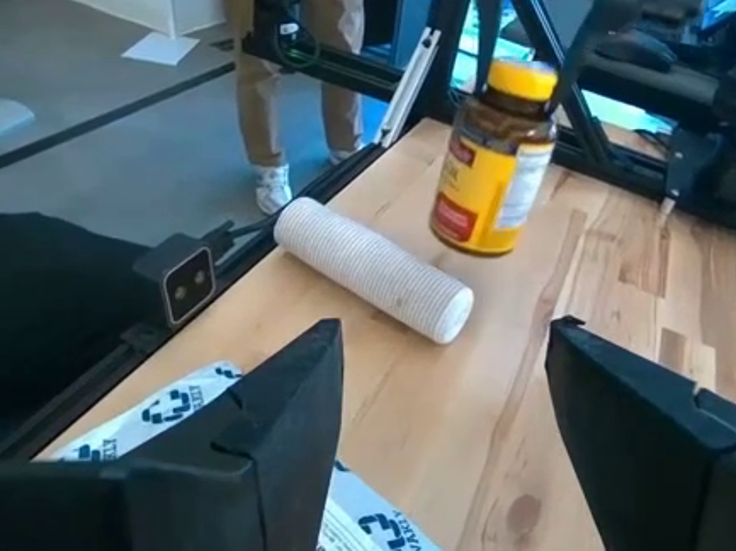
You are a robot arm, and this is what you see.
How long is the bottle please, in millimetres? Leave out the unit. 138
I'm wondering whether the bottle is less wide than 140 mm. Yes.
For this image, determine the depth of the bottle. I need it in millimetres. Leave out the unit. 367
